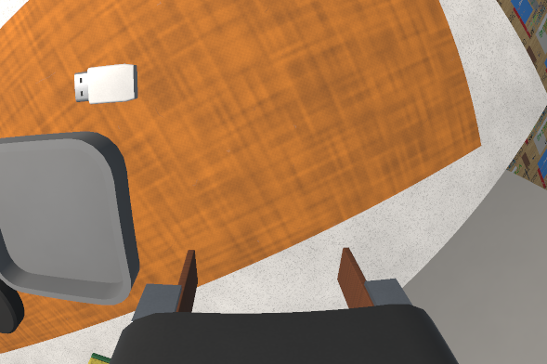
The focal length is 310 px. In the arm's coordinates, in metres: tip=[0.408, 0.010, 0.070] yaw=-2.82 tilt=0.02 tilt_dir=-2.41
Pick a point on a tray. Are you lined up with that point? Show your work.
Tray: at (56, 215)
Where the gripper would land: (258, 196)
Error right in the image ≈ -0.156 m
Error up in the image ≈ -0.012 m
Image right, in the arm's axes = (cos(yaw), sin(yaw)) = (cos(-2.82), sin(-2.82)) = (-0.949, -0.316)
Image up, in the arm's axes = (-sin(yaw), cos(yaw)) = (0.316, -0.949)
Move = error right · image right + error up · image up = -0.156 · (-0.949, -0.316) + (-0.012) · (0.316, -0.949) = (0.144, 0.061) m
Goal = tip + move = (0.408, 0.010) + (0.144, 0.061) = (0.552, 0.071) m
Length of the move = √(0.144² + 0.061²) = 0.156 m
Lined up (within 0.02 m)? 0.156 ≥ 0.02, so no
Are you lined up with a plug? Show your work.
Plug: at (107, 83)
Where the gripper would land: (258, 196)
Error right in the image ≈ -0.095 m
Error up in the image ≈ 0.080 m
Image right, in the arm's axes = (cos(yaw), sin(yaw)) = (cos(-2.82), sin(-2.82)) = (-0.949, -0.316)
Image up, in the arm's axes = (-sin(yaw), cos(yaw)) = (0.316, -0.949)
Move = error right · image right + error up · image up = -0.095 · (-0.949, -0.316) + 0.080 · (0.316, -0.949) = (0.115, -0.046) m
Goal = tip + move = (0.408, 0.010) + (0.115, -0.046) = (0.523, -0.036) m
Length of the move = √(0.115² + (-0.046)²) = 0.124 m
Lined up (within 0.02 m)? 0.124 ≥ 0.02, so no
